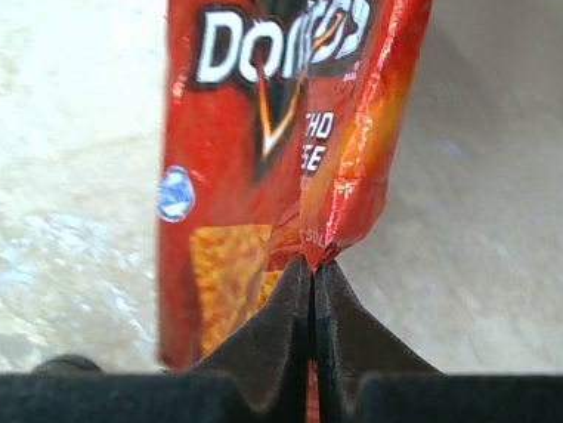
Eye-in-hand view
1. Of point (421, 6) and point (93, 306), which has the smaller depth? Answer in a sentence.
Between point (421, 6) and point (93, 306), the one closer to the camera is point (421, 6).
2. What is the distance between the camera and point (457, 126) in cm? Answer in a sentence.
Point (457, 126) sits 25.7 cm from the camera.
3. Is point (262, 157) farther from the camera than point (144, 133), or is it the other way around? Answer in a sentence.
Looking at point (262, 157) and point (144, 133), the one further back is point (144, 133).
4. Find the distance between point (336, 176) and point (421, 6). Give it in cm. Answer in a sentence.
The vector from point (336, 176) to point (421, 6) has a length of 4.2 cm.
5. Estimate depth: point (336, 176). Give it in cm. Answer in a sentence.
Point (336, 176) lies at roughly 13.6 cm from the camera.
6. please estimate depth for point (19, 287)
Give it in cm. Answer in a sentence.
Point (19, 287) sits 29.2 cm from the camera.
